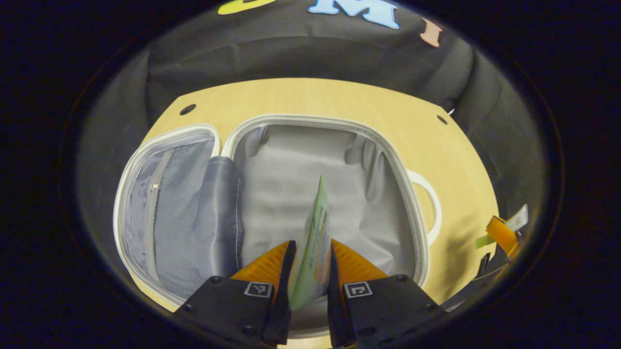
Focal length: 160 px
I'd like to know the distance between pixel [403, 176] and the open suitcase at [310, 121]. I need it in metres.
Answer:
Somewhere around 0.158m.
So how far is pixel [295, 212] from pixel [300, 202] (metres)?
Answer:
~0.017m
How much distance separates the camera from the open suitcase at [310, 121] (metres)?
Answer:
That's 0.211m.
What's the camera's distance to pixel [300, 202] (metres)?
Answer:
It's roughly 0.217m from the lens.
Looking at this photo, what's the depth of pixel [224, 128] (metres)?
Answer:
It's about 0.305m away.
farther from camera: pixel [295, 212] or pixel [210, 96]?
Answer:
pixel [210, 96]
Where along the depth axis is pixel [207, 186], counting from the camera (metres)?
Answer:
Maybe 0.145m.
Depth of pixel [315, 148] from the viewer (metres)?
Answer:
Estimated at 0.247m.
